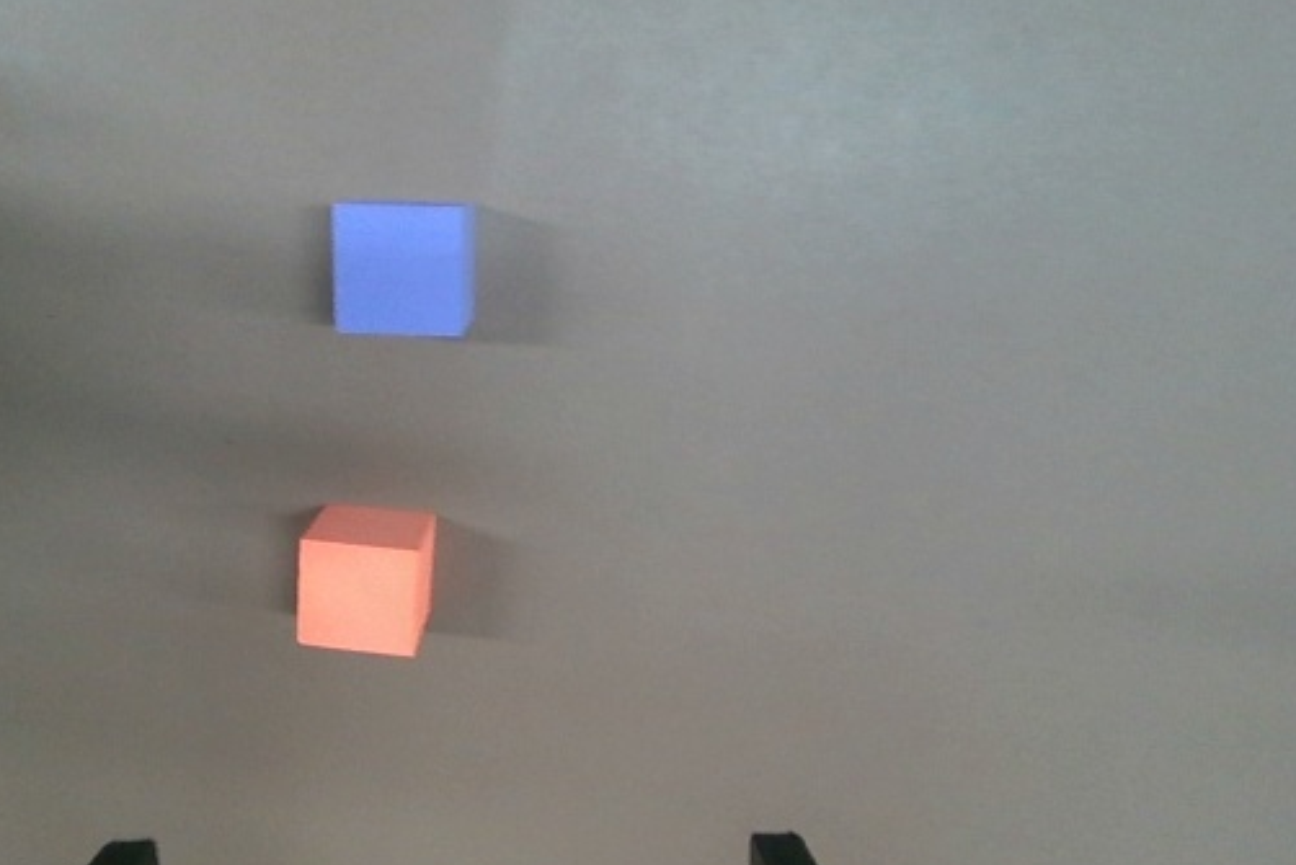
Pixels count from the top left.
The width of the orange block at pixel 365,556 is 67 millimeters.
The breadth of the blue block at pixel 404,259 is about 66 millimeters.
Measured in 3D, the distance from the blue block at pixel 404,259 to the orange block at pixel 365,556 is 152 millimeters.
